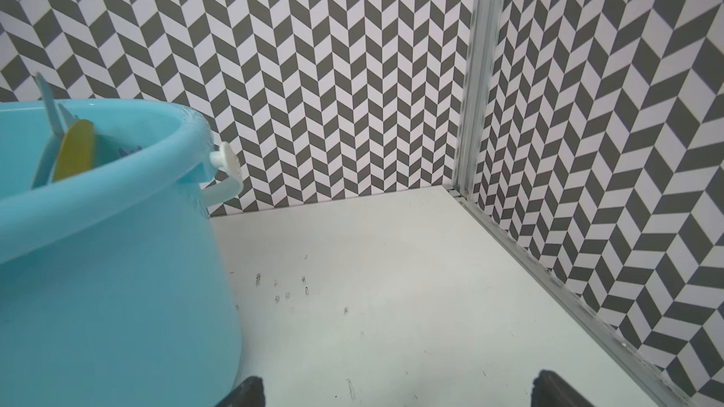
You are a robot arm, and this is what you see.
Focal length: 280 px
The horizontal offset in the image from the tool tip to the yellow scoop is 7.6 inches left.
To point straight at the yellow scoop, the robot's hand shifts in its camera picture up.
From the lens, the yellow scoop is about 6.7 inches away.
